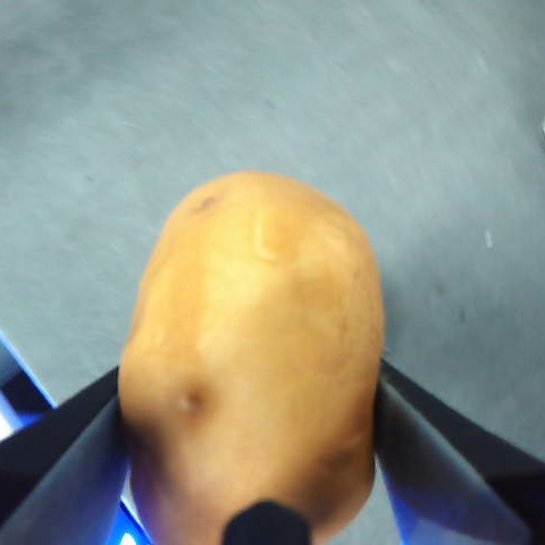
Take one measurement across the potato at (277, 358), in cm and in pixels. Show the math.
True size ≈ 5.2 cm
Endpoints: (122, 358), (379, 358)
Size in the image = 379 − 122 = 257 px
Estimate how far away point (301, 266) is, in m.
0.096
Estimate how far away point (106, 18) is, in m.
0.393
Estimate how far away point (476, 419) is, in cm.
36.0
